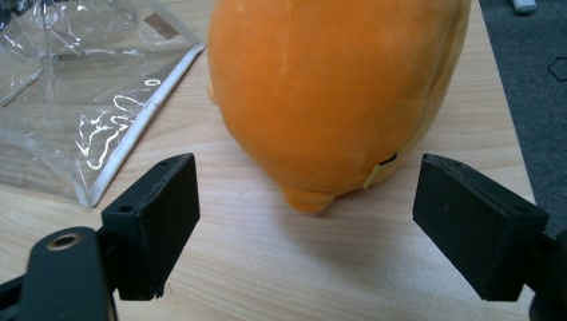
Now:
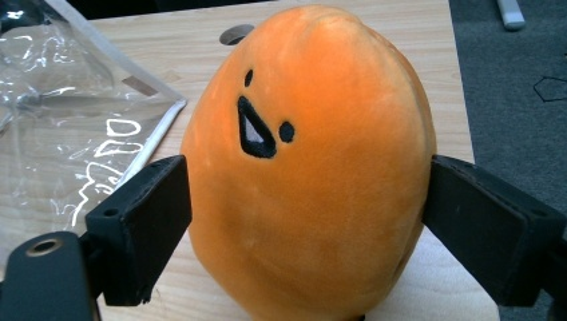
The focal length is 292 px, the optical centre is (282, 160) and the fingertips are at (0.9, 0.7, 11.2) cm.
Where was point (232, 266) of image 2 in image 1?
[264, 110]
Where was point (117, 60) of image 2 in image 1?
[144, 2]
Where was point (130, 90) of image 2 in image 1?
[151, 31]
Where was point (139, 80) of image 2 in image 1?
[160, 18]
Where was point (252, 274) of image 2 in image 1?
[286, 108]
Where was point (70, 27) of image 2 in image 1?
out of view
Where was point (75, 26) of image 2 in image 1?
out of view
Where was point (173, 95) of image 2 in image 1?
[192, 39]
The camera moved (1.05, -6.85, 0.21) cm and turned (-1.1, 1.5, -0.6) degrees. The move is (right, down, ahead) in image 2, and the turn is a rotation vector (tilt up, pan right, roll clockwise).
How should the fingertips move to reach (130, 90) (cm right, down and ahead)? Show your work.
Match in image 1: (151, 31)
Lens distortion: small
Without the rotation = (151, 31) rotated by (1.1, -1.5, 0.6) degrees = (142, 21)
Parallax in y = 21 - 90 = -69 px
Pixels from centre = 21 - 160 = -139 px
Depth = (focal length * move down - pixels from centre * move ahead) / parallax = (292 * (-6.85) - (-139) * 0.21) / (-69) = (-2000.2 - (-29.19)) / (-69) = -1971.01 / (-69) = 28.6 cm
Right of the camera ~ -15.1 cm
Down from the camera ~ -6.9 cm
Offset = (right, down, depth) - fingertips = (-15.1, -6.9, 28.6) - (0.9, 0.7, 11.2) = (-16.0, -7.6, 17.4) cm
Would the fingertips close on that exact spot? no
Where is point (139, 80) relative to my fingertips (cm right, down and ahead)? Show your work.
Match in image 1: (160, 18)
Lens distortion: small
Without the rotation = (160, 18) rotated by (1.1, -1.5, 0.6) degrees = (151, 8)
Parallax in y = 8 - 80 = -72 px
Pixels from centre = 8 - 160 = -152 px
Depth = (focal length * move down - pixels from centre * move ahead) / parallax = (292 * (-6.85) - (-152) * 0.21) / (-72) = (-2000.2 - (-31.92)) / (-72) = -1968.28 / (-72) = 27.3 cm
Right of the camera ~ -13.6 cm
Down from the camera ~ -7.5 cm
Offset = (right, down, depth) - fingertips = (-13.6, -7.5, 27.3) - (0.9, 0.7, 11.2) = (-14.5, -8.2, 16.1) cm
Would the fingertips close on that exact spot? no
